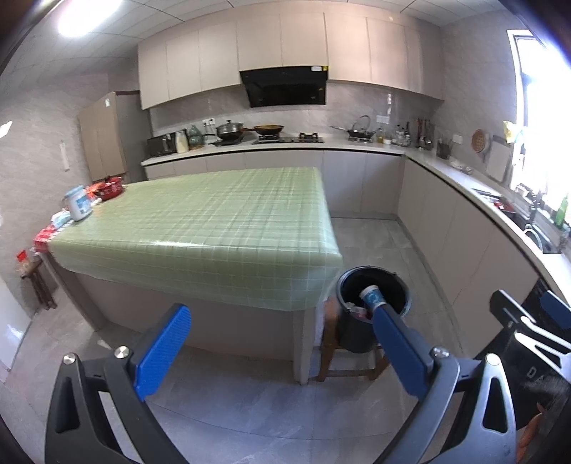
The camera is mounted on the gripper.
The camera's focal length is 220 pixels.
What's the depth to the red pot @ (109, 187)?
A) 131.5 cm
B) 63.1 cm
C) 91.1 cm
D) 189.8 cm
C
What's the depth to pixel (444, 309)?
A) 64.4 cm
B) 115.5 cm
B
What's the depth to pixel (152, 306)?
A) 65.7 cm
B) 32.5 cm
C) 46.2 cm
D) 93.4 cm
D
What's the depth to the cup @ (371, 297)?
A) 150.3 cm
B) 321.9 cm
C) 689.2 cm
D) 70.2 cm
D
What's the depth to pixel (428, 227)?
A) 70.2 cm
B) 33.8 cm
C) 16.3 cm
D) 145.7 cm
D
